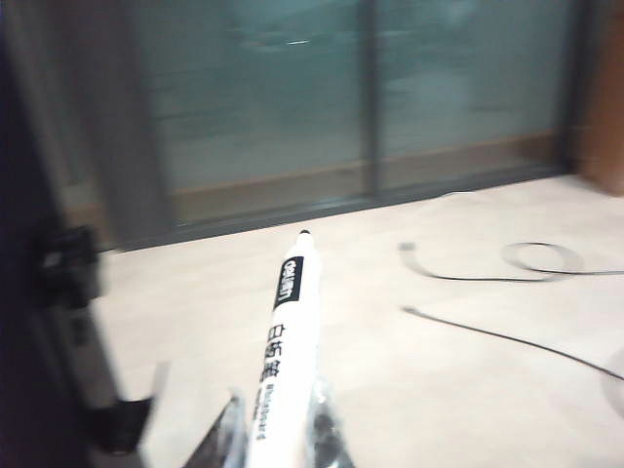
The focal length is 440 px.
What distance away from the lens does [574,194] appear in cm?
244.4

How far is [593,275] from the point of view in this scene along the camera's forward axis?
1708mm

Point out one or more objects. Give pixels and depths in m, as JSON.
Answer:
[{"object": "dark stand", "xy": [59, 321], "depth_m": 0.122}, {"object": "pen", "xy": [285, 331], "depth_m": 0.121}]

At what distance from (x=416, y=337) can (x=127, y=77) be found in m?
1.531

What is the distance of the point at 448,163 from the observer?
2.438m

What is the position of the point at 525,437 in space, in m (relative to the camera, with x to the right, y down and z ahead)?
(0.504, 0.497, 1.081)

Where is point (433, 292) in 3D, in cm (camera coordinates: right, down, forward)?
(43.6, 22.8, 167.2)

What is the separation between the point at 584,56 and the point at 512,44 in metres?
0.432

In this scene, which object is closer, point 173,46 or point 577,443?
point 577,443

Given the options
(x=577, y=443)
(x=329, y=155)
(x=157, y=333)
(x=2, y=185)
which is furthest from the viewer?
(x=329, y=155)

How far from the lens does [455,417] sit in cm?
114.8

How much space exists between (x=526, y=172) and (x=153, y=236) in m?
2.082

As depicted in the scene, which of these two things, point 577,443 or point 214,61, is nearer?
point 577,443

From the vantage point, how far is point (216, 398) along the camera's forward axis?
4.157 ft

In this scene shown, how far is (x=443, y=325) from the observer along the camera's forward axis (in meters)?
1.498

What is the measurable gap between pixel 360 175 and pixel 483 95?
76.2 cm

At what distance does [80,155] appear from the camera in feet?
6.271

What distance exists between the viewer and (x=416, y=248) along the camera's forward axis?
78.79 inches
